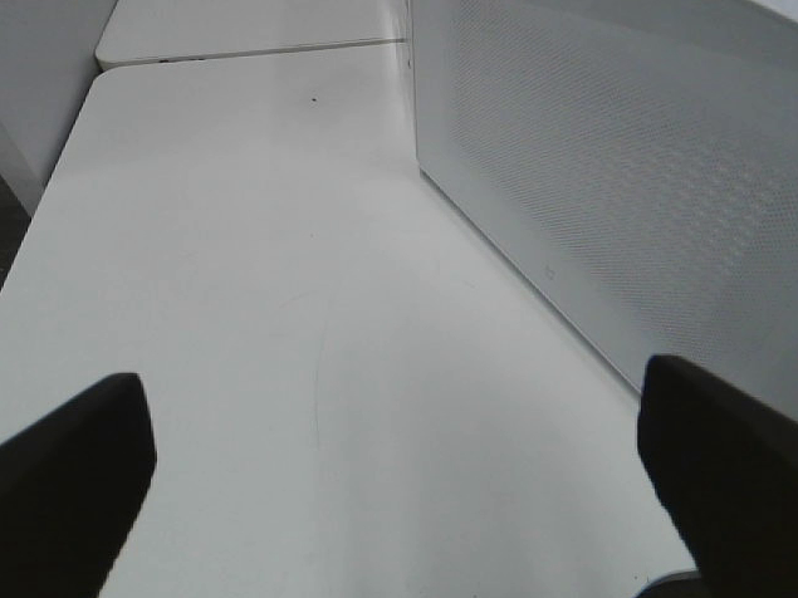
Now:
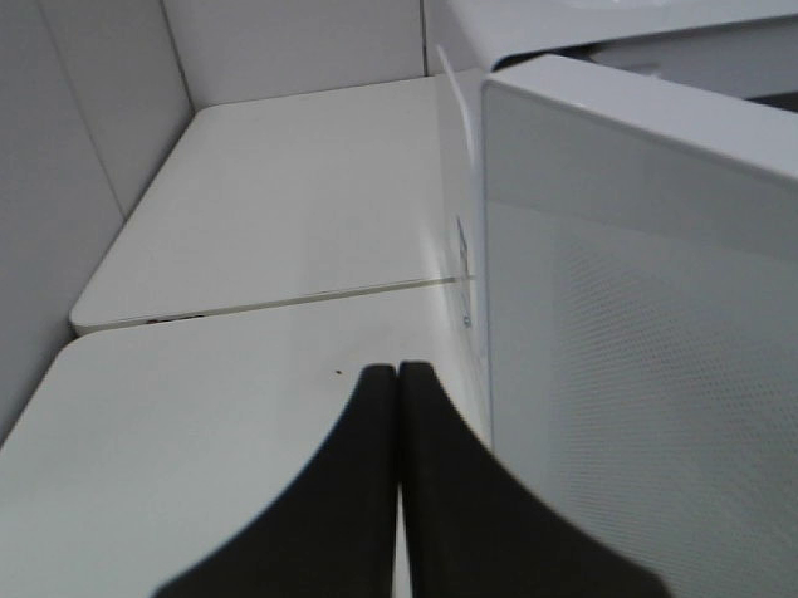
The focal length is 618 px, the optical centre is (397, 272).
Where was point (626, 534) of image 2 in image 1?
[480, 152]
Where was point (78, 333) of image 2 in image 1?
[104, 68]
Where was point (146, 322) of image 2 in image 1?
[159, 61]
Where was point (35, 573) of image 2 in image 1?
[114, 206]
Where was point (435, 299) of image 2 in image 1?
[389, 54]
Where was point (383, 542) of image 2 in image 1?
on the gripper
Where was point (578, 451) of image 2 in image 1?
[459, 107]
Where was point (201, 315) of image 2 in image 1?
[203, 58]
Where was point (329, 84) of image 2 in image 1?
out of view
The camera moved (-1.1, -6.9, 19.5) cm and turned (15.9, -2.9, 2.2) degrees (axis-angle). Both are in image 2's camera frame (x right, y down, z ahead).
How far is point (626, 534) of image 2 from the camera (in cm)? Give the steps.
Match in image 1: (480, 152)
Lens distortion: small
Corrected for the turn = (480, 152) rotated by (-15.9, 2.9, -2.2) degrees = (509, 321)
Shift in y = 321 − 534 = -213 px
Pixels from centre = 321 − 272 = 49 px
Depth = (focal length × move down − pixels from centre × move ahead) ÷ shift = (618 × (-6.9) − 49 × 19.5) ÷ (-213) = (-4264.2 − 955.5) ÷ (-213) = -5219.7 ÷ (-213) = 24.5 cm
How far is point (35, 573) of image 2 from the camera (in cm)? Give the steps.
Match in image 1: (114, 206)
Lens distortion: small
Corrected for the turn = (114, 206) rotated by (-15.9, 2.9, -2.2) degrees = (149, 389)
Shift in y = 389 − 573 = -184 px
Pixels from centre = 389 − 272 = 117 px
Depth = (focal length × move down − pixels from centre × move ahead) ÷ shift = (618 × (-6.9) − 117 × 19.5) ÷ (-184) = (-4264.2 − 2281.5) ÷ (-184) = -6545.7 ÷ (-184) = 35.6 cm
